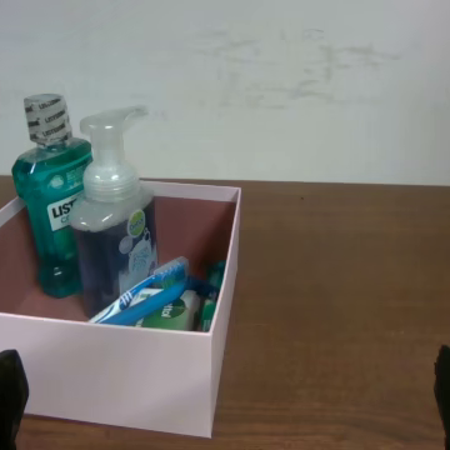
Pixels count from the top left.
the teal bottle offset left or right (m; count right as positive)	-0.138
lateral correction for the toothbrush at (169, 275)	left
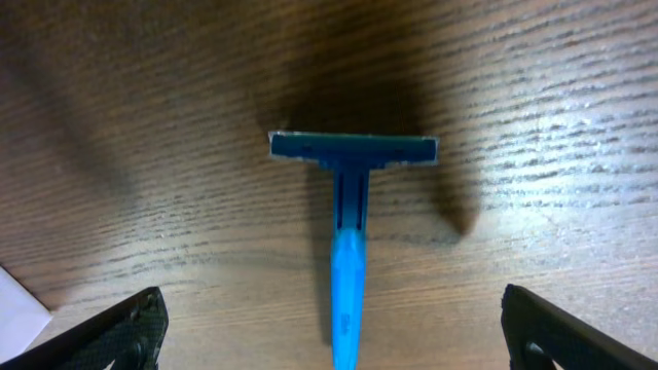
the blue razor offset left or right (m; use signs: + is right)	0.006
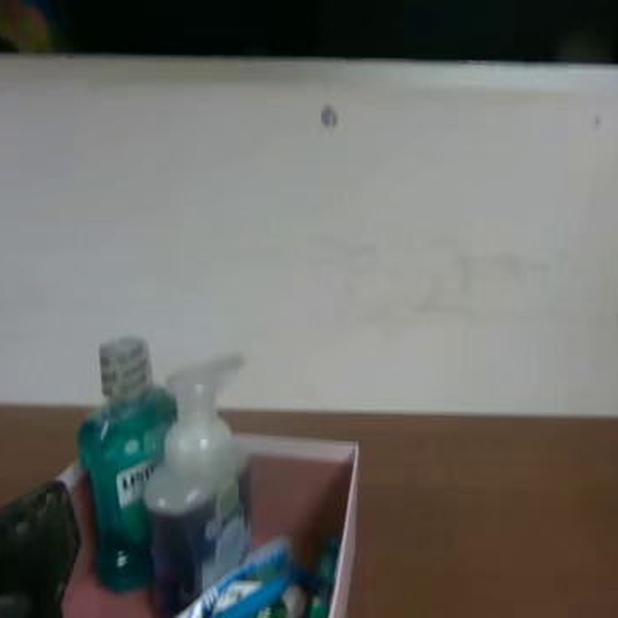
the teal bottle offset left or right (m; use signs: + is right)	-0.148
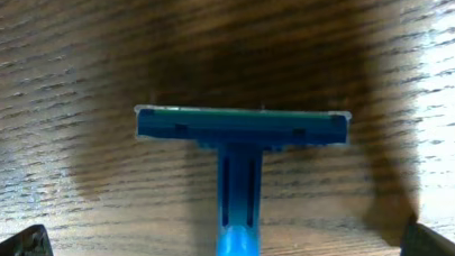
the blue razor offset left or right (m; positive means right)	0.006
